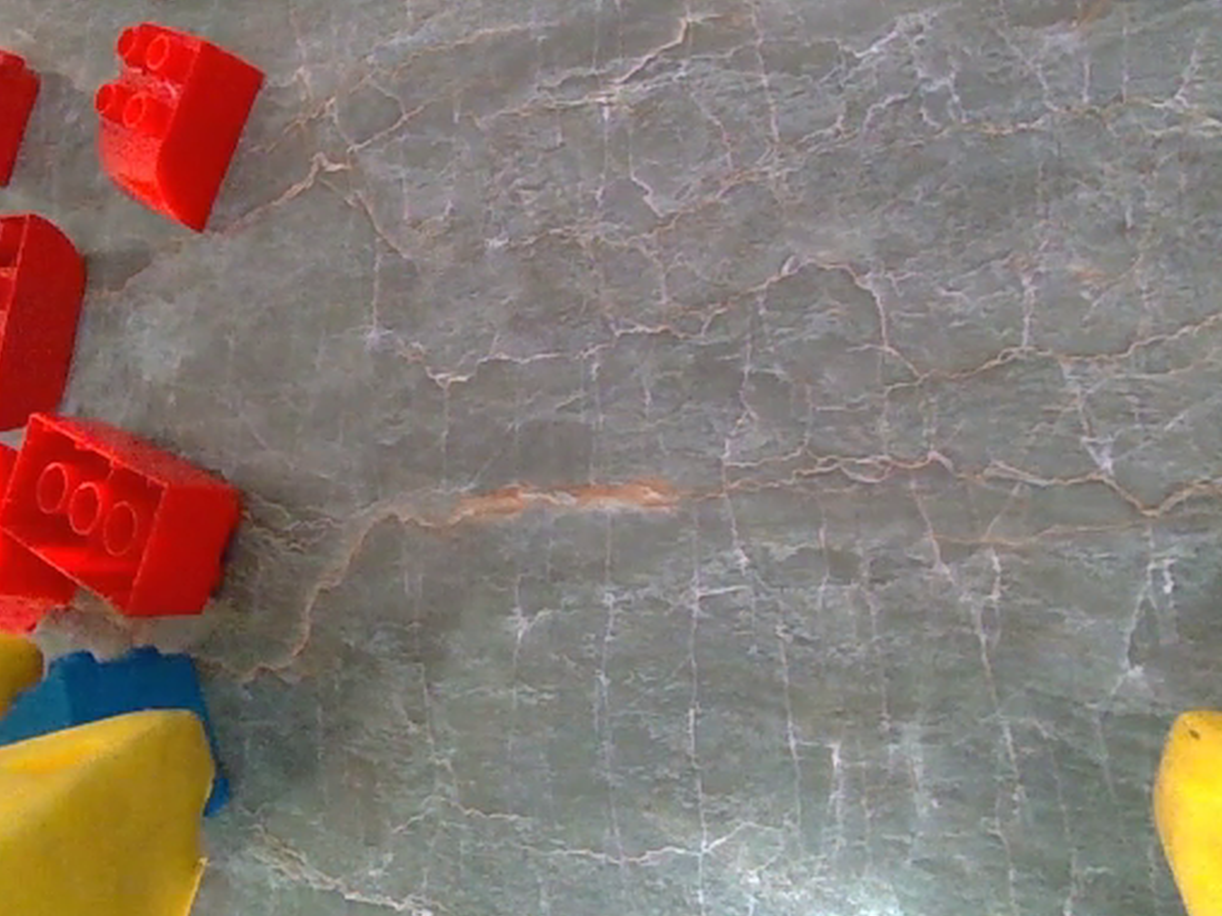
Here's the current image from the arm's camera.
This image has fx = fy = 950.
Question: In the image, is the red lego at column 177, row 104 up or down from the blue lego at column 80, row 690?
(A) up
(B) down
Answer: A

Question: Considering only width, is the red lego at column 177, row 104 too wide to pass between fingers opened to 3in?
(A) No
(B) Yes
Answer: A

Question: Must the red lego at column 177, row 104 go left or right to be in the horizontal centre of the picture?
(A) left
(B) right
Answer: B

